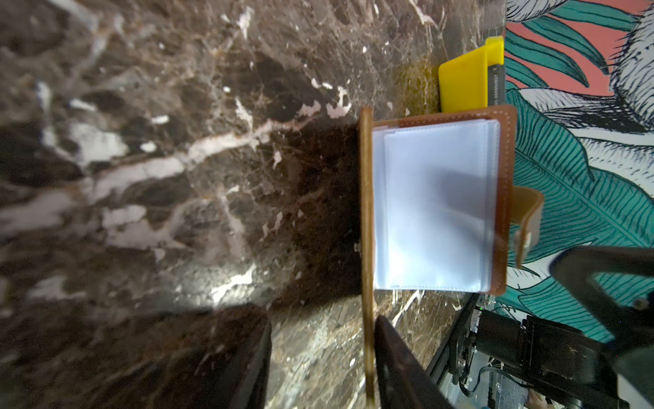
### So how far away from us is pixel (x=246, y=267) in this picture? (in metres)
0.091m

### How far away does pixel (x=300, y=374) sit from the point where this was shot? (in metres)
0.117m

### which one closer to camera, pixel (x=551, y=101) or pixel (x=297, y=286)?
pixel (x=297, y=286)

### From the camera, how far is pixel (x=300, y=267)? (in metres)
0.112m

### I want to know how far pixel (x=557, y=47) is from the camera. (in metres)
0.488m

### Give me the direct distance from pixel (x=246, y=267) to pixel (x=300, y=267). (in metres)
0.029m

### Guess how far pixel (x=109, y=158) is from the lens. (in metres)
0.061m

